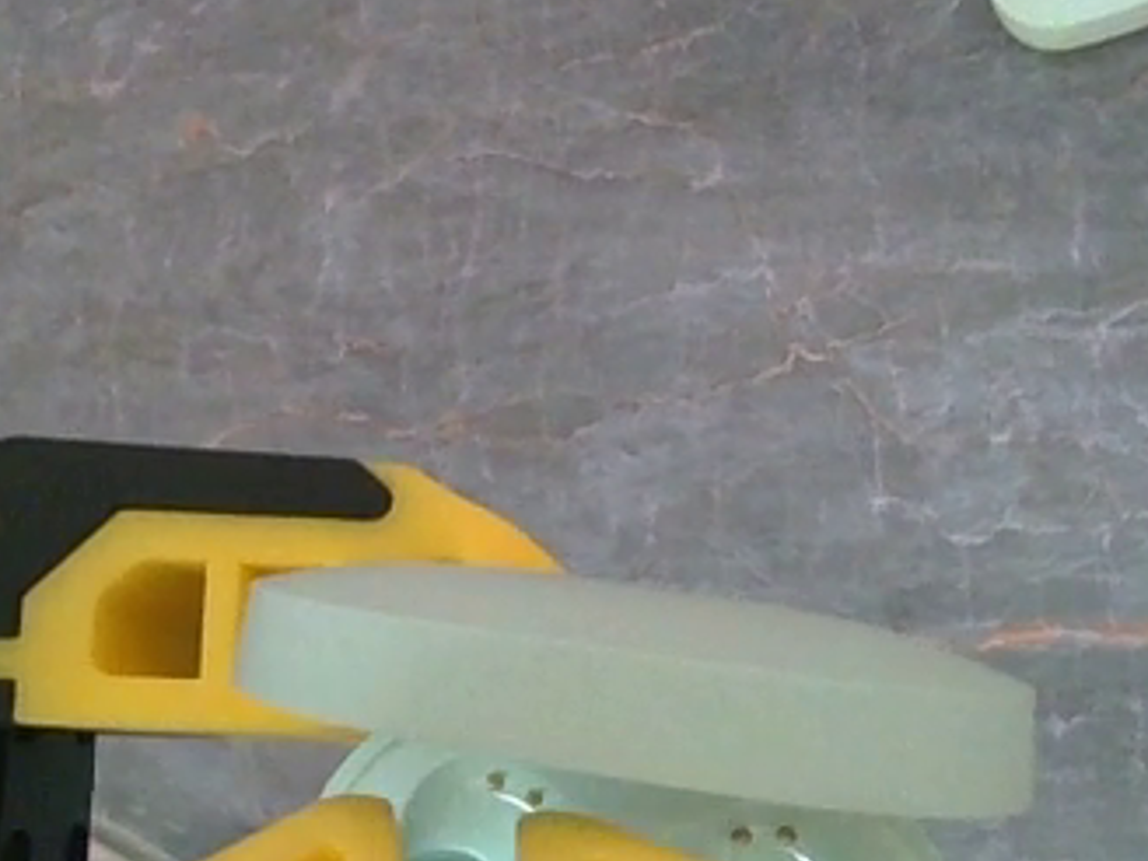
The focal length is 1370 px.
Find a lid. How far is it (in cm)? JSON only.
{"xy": [565, 670], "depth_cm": 8.8}
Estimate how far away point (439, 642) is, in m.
0.091
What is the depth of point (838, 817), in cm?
11.3
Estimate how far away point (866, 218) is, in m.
0.430
